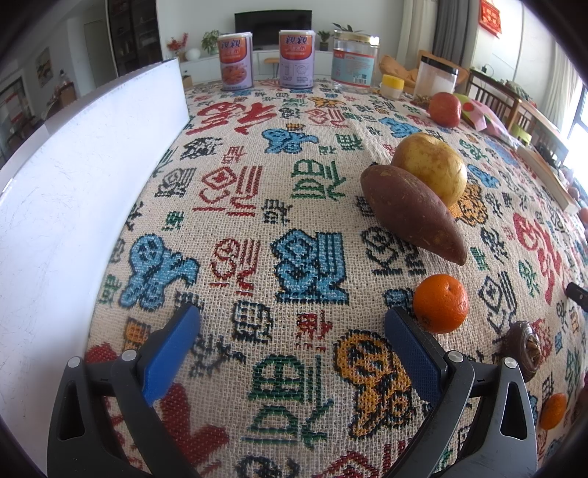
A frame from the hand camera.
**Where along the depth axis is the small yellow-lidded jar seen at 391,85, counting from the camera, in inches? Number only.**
13.3

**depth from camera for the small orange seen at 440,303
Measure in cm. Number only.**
9.5

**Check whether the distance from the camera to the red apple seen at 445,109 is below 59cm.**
yes

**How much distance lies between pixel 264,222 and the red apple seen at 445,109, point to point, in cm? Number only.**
36.3

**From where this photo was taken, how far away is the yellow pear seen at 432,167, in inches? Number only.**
5.1

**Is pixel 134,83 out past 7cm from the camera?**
yes

